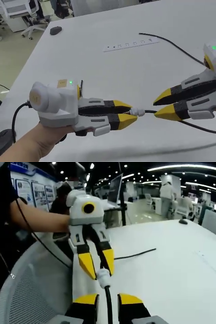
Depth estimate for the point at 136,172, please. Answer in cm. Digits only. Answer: 440.8
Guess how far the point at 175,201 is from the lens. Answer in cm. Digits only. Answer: 272.0
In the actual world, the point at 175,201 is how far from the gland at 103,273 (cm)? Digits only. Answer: 392.8
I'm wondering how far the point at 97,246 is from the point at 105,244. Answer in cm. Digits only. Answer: 2.0
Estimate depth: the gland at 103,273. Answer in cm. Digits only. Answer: 14.2
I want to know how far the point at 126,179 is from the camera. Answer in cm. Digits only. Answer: 492.9
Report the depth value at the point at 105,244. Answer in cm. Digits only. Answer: 19.2
